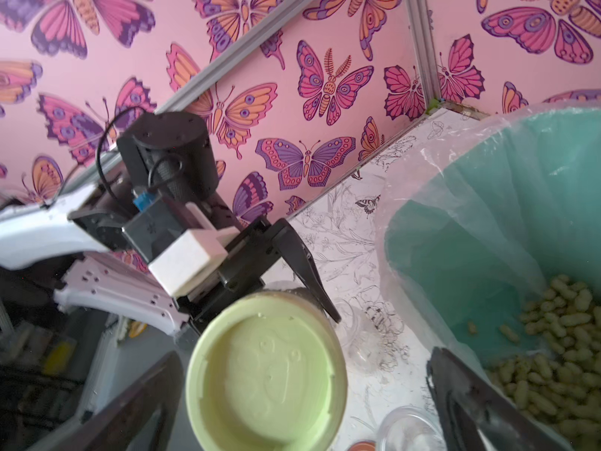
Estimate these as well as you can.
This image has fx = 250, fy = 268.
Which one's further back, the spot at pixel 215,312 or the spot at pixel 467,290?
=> The spot at pixel 467,290
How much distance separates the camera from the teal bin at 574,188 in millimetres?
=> 233 mm
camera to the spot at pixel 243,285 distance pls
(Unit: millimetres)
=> 213 mm
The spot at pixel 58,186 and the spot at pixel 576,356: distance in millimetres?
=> 968 mm
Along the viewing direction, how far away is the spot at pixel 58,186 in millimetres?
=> 609 mm
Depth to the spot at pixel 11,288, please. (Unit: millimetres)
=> 342 mm
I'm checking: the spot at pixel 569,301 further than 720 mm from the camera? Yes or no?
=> No
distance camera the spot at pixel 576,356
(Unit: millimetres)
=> 280 mm
